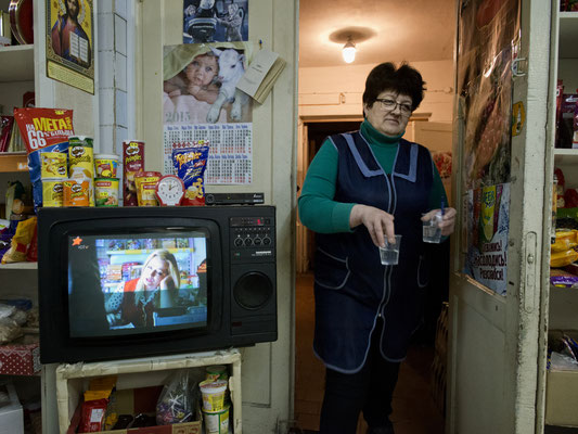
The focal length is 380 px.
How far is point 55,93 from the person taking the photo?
4.38 feet

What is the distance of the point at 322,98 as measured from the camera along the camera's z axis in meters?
4.81

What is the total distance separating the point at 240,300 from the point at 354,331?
0.43 meters

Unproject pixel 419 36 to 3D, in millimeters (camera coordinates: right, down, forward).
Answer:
(1298, -1801, 3871)

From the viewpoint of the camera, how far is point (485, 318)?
1306 mm

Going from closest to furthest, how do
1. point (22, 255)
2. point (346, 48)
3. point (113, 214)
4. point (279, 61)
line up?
point (113, 214)
point (22, 255)
point (279, 61)
point (346, 48)

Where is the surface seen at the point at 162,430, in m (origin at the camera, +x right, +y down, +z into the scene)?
(-0.36, 0.60, 1.07)

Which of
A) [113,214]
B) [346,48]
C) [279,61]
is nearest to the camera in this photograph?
[113,214]

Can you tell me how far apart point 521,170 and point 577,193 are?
637 millimetres

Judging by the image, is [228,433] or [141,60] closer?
[228,433]

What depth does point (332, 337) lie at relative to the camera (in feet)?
4.37

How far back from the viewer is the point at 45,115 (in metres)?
1.22

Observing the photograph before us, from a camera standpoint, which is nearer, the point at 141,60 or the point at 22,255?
the point at 22,255

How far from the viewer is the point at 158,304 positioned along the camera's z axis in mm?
1083

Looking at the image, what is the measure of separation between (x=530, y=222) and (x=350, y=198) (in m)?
0.52

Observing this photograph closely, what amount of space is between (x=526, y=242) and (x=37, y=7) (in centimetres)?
168

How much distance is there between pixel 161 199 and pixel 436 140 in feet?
9.23

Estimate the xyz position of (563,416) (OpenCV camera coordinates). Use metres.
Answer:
(0.80, 0.58, 1.15)

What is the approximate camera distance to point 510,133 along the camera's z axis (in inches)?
44.9

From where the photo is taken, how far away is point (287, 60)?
1642 millimetres

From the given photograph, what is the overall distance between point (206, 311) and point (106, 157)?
1.90 feet

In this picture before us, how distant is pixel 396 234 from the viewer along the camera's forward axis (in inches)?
51.1

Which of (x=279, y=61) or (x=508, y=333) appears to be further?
(x=279, y=61)
